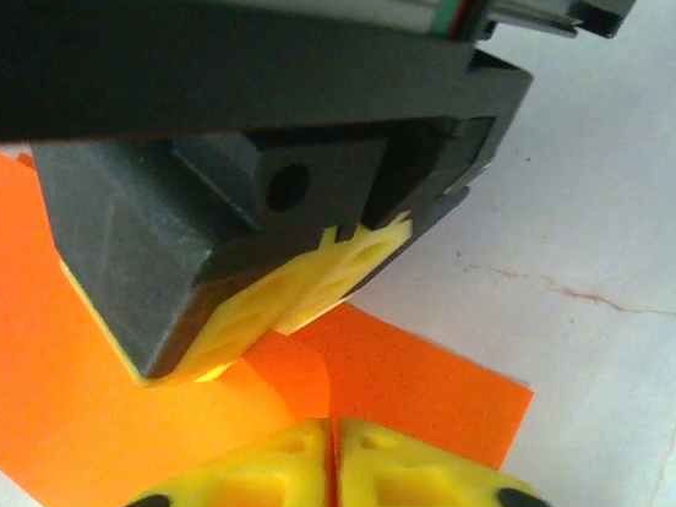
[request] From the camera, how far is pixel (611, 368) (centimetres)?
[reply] The camera is separated from pixel (611, 368) by 11.2 cm.
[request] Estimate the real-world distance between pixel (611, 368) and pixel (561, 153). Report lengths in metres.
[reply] The segment joining pixel (611, 368) and pixel (561, 153) has a length of 0.054 m.
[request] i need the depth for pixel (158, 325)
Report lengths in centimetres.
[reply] The z-distance from the camera to pixel (158, 325) is 6.3 cm.
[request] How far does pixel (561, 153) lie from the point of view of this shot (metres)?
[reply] In camera coordinates, pixel (561, 153) has a depth of 0.124 m.
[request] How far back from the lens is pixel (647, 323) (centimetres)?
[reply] From the lens, pixel (647, 323) is about 11.2 cm away.
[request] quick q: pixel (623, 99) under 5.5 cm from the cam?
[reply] No.
